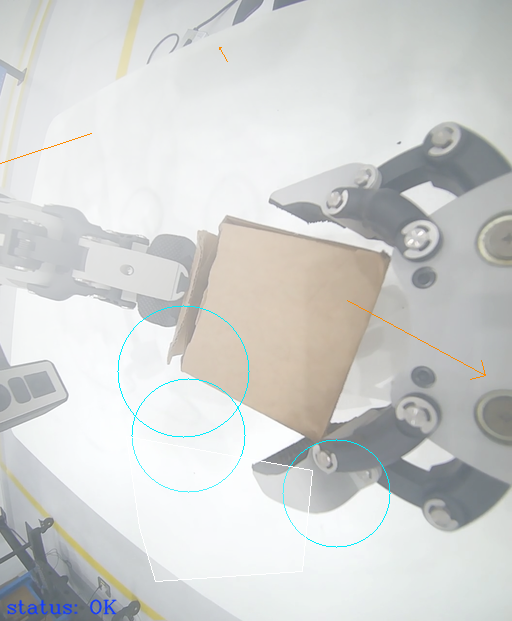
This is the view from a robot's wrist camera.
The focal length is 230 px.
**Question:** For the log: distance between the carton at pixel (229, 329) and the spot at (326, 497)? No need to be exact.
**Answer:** Somewhere around 77 millimetres.

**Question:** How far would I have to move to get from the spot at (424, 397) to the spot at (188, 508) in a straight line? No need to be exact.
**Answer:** 263 millimetres

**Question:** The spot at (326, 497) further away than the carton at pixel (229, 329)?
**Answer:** no

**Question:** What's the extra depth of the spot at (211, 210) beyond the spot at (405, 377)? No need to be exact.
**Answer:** Something like 162 millimetres.

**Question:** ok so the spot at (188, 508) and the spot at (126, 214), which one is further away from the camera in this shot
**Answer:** The farther one is the spot at (126, 214).

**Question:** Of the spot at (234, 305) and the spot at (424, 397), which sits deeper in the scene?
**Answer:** The spot at (234, 305), it's more distant.

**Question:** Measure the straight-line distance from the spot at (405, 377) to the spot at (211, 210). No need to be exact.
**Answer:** Around 221 millimetres.

